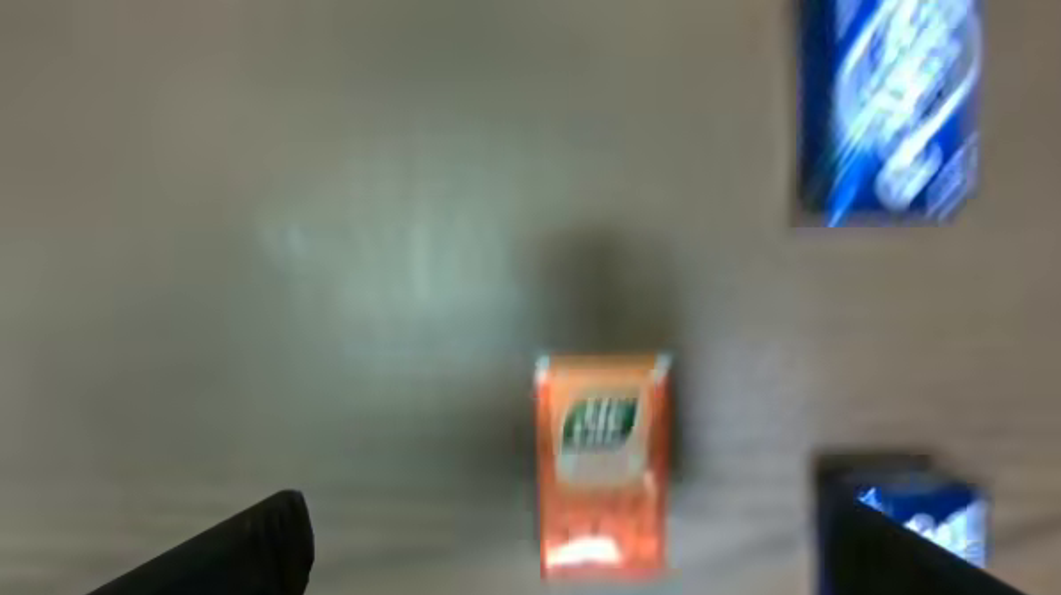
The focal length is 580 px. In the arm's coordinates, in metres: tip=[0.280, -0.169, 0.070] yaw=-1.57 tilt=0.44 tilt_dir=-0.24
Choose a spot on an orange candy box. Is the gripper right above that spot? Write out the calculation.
Orange candy box: at (603, 466)
Spot straight below the gripper: (546, 443)
Error right in the picture ≈ 0.015 m
Error up in the picture ≈ -0.006 m
Picture right, in the arm's axes = (cos(yaw), sin(yaw)) = (cos(-1.57), sin(-1.57)) = (0.001, -1.000)
Picture up, in the arm's axes = (-sin(yaw), cos(yaw)) = (1.000, 0.001)
Move = error right × picture right + error up × picture up = 0.015 × (0.001, -1.000) + (-0.006) × (1.000, 0.001) = (-0.006, -0.015) m
Goal = tip + move = (0.280, -0.169) + (-0.006, -0.015) = (0.274, -0.184) m
Length of the move = √((-0.006)² + (-0.015)²) = 0.016 m
Lined up (within 0.02 m)? 0.016 < 0.02, so yes
